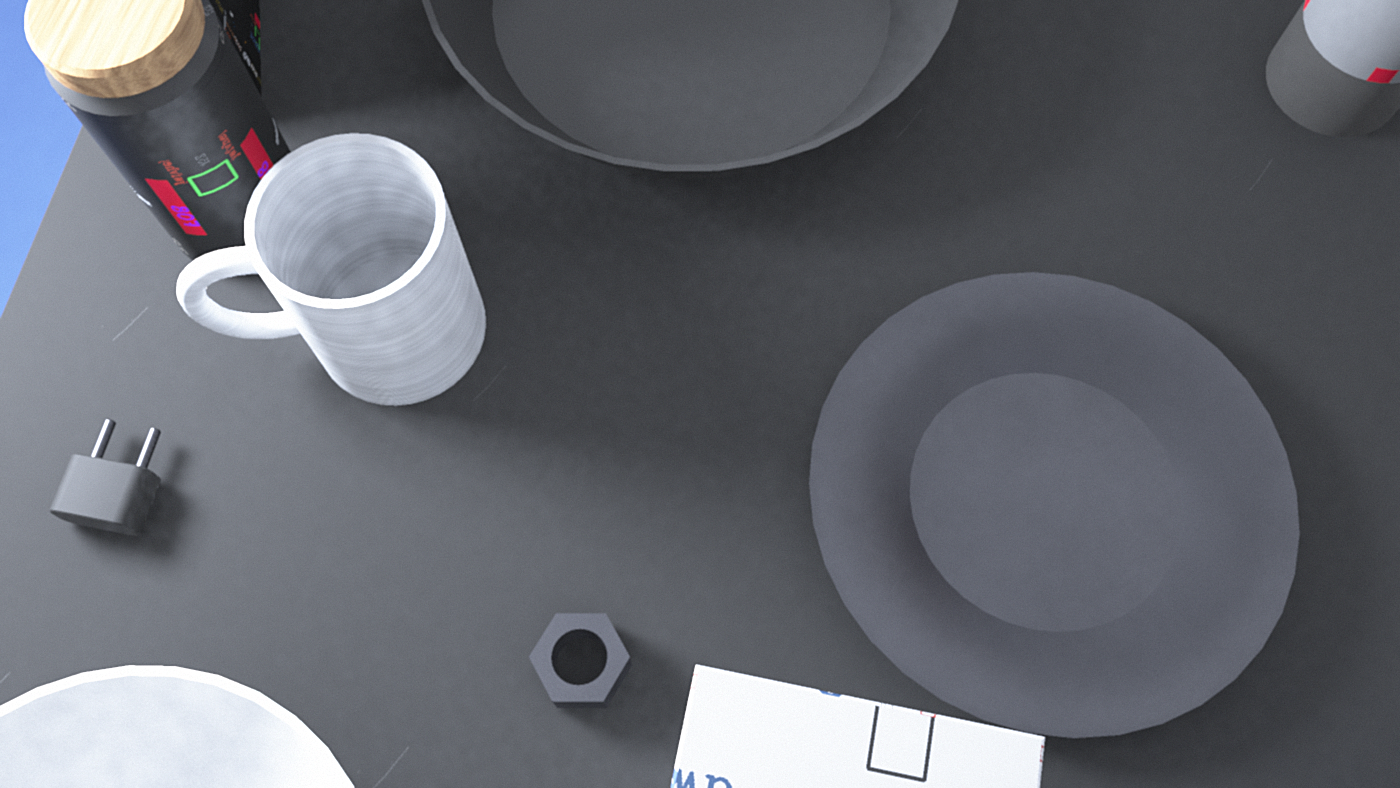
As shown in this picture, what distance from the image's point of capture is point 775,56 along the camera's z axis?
0.584 m

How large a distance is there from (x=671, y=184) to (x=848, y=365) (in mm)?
119

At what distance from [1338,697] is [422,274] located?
14.64 inches

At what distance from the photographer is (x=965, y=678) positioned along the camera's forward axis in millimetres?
468

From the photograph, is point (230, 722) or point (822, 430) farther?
point (822, 430)

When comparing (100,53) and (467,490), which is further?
(467,490)

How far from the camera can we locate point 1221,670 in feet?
1.532

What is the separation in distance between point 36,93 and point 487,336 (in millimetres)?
1109

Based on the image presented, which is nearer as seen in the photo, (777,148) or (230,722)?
(230,722)

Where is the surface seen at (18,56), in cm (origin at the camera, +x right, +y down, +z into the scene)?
(-75.4, -37.3, 141.1)

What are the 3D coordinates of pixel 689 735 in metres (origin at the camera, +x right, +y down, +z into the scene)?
(-0.002, 0.080, 0.300)

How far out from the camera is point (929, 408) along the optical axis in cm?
51.6

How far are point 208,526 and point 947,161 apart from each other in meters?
0.347

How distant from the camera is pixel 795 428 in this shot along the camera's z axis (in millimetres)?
519

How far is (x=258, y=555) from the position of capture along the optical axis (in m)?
0.500

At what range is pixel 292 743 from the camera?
0.435m

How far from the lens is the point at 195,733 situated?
1.479ft
